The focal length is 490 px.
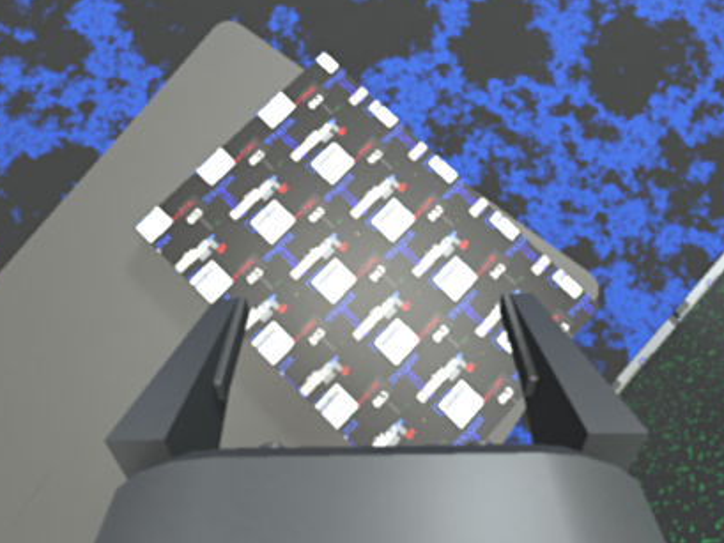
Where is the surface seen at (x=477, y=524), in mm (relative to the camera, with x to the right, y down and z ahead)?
(15, 33, 66)

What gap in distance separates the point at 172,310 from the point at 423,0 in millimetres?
277

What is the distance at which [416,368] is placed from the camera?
0.985 feet

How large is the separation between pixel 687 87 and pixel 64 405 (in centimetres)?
47.1

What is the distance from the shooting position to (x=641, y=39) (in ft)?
1.14

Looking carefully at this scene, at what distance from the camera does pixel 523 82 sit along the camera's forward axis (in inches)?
13.44

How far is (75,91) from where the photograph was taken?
334 mm

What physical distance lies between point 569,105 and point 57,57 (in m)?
0.36

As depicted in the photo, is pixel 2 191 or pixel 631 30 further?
pixel 631 30

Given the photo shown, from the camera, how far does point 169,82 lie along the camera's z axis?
33.5 cm

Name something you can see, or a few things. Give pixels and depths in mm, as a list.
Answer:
- book (362, 266): 306 mm

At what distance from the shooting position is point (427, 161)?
31.4cm

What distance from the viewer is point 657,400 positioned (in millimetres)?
895

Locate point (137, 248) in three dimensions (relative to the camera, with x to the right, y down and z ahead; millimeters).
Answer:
(-146, -15, 322)

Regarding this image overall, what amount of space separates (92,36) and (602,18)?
0.36 metres

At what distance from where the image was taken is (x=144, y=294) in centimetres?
31.9
